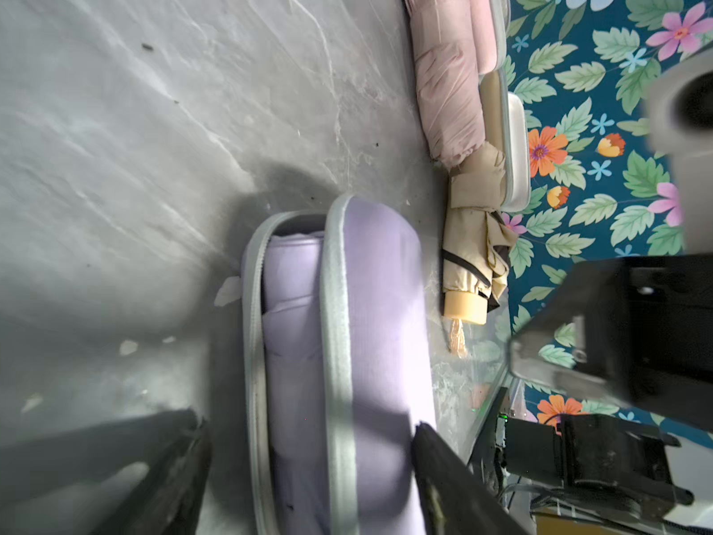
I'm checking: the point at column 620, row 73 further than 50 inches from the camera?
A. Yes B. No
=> B
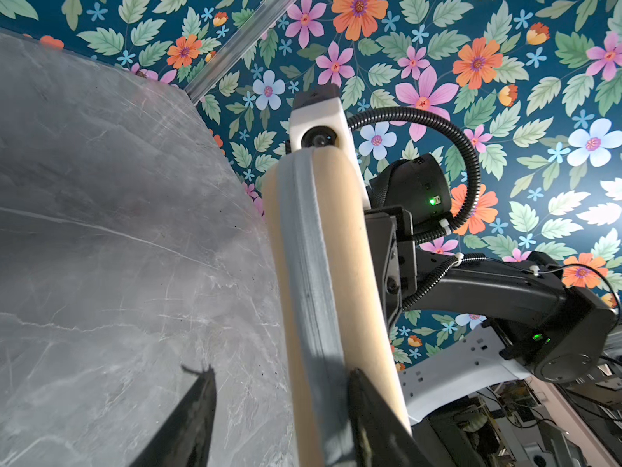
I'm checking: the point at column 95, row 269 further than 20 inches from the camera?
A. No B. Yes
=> A
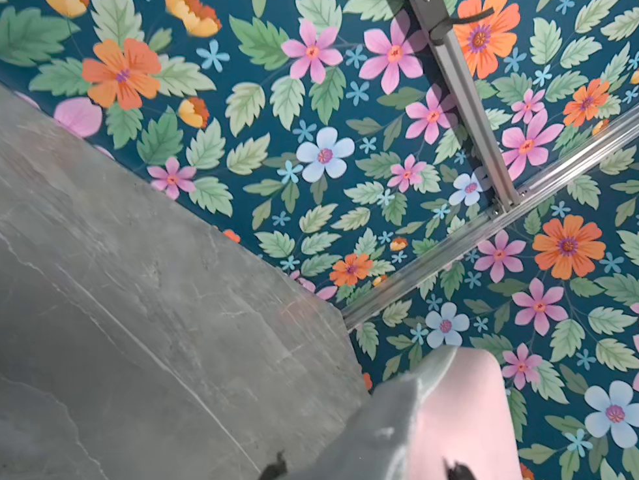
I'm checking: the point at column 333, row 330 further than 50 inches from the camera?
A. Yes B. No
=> B
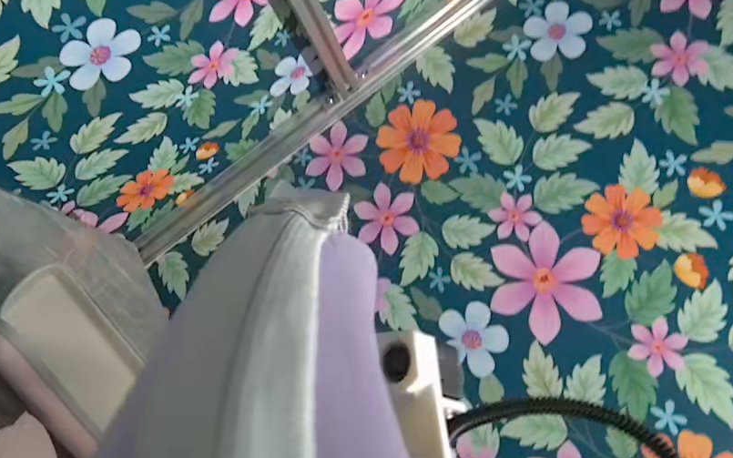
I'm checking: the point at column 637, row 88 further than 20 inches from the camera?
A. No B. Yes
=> B
